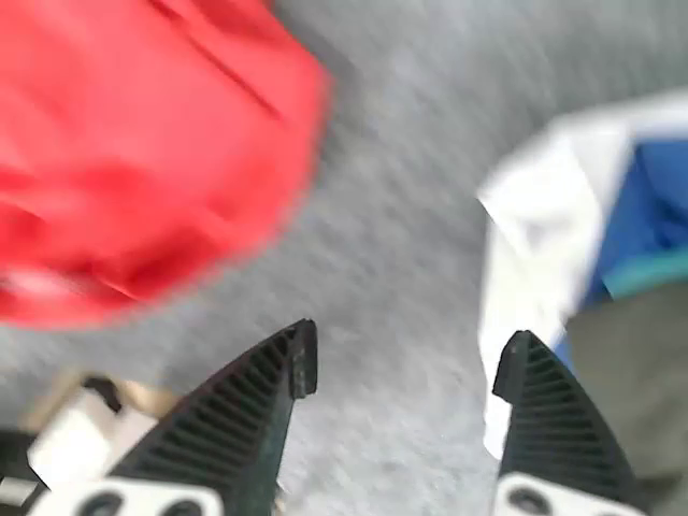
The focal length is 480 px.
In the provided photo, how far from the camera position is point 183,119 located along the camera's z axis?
188mm

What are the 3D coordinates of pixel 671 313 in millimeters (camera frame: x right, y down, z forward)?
(98, 17, 150)

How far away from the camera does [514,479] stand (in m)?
0.077

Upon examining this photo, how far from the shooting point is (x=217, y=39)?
0.172 m

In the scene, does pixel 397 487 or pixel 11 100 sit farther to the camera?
pixel 397 487

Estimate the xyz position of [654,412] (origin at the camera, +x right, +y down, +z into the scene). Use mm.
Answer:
(95, 49, 154)

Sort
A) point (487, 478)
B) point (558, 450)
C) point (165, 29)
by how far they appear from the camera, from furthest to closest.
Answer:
point (487, 478), point (165, 29), point (558, 450)

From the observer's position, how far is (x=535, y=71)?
7.03 inches

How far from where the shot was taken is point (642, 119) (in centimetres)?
17.6

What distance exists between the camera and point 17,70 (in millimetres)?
182

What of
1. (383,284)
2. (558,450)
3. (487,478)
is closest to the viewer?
(558,450)

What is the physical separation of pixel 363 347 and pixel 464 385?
5.6cm

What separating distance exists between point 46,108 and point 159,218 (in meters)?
0.058

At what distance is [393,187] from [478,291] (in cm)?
6.4

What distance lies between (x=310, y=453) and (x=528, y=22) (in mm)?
233

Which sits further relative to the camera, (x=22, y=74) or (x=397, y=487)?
(x=397, y=487)

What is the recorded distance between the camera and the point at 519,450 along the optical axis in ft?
0.284

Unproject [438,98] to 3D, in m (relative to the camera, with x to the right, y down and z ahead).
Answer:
(0.032, -0.061, 0.184)

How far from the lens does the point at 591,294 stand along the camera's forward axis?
0.593 ft

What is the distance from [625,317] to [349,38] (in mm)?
135

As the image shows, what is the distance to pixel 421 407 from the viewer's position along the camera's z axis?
10.02 inches

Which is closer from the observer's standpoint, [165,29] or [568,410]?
[568,410]

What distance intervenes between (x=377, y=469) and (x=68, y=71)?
24.4 centimetres
